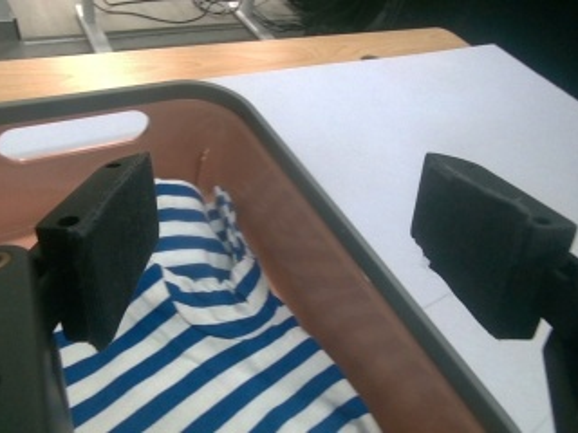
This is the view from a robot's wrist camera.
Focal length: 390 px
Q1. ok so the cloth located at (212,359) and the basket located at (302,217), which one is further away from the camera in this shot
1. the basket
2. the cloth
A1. 1

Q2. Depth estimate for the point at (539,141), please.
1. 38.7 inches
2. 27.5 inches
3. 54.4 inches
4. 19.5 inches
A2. 4

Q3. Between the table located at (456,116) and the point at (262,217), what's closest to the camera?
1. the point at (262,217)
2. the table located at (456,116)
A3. 1

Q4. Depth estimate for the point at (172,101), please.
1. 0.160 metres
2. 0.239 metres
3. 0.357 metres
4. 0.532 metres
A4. 2

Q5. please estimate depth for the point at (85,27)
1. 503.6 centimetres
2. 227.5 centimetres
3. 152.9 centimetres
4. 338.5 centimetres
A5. 3

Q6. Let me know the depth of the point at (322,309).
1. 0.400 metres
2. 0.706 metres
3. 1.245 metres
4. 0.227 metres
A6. 4

